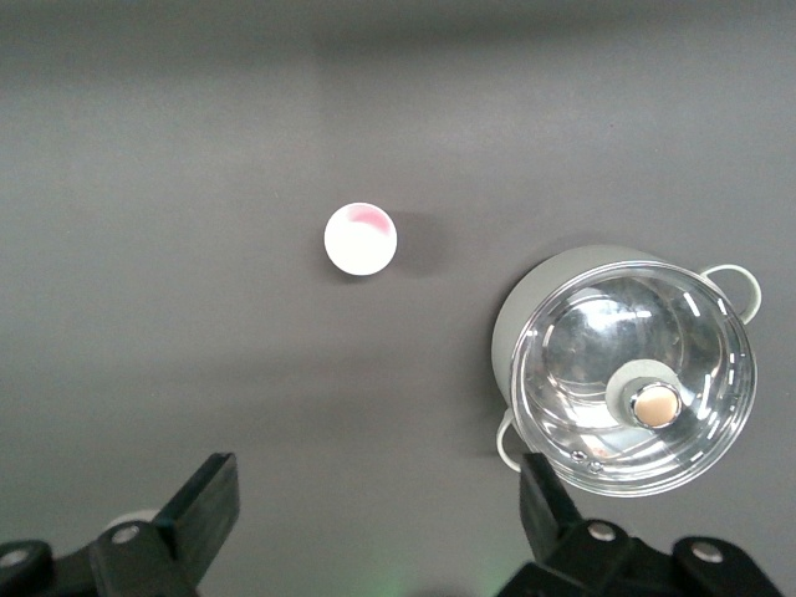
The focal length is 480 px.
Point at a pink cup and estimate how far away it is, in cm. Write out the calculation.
Pixel: (362, 240)
Endpoints: (323, 239), (396, 239)
Size in the image = 396 - 323 = 73 px
Physical size: about 8.2 cm
Depth = focal length * physical size / size in the image = 480 * 8.2 / 73 = 53.9 cm
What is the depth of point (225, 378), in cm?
63.6
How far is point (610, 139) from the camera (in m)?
0.559
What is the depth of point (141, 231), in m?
0.601
